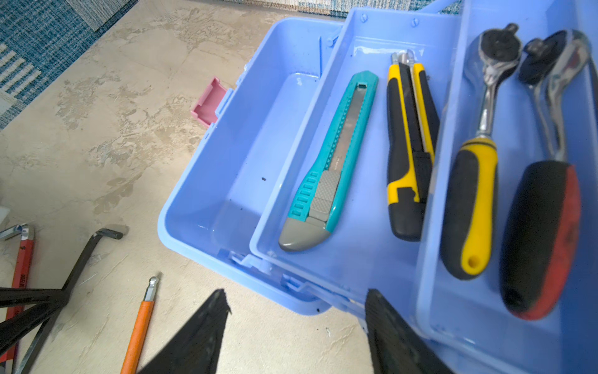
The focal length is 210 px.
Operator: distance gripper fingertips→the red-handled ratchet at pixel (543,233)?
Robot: Something like 10.8 centimetres.
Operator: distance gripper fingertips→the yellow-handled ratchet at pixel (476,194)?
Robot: Something like 9.6 centimetres.
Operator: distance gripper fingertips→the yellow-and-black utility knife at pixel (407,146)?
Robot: Something like 12.2 centimetres.
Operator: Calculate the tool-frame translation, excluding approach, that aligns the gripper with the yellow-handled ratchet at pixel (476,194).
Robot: It's 8.4 centimetres right and 4.0 centimetres up.
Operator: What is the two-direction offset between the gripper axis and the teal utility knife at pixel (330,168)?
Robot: Go 2.8 centimetres right and 2.7 centimetres up.
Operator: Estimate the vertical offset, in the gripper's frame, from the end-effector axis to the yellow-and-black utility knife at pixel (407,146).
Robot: Go 4.3 centimetres up.
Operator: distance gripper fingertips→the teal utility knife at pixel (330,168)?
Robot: Something like 9.0 centimetres.
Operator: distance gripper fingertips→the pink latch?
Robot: Something like 20.8 centimetres.
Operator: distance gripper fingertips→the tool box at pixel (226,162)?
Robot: Something like 17.3 centimetres.
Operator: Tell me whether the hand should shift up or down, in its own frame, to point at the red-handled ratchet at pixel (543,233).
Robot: Move the gripper up.
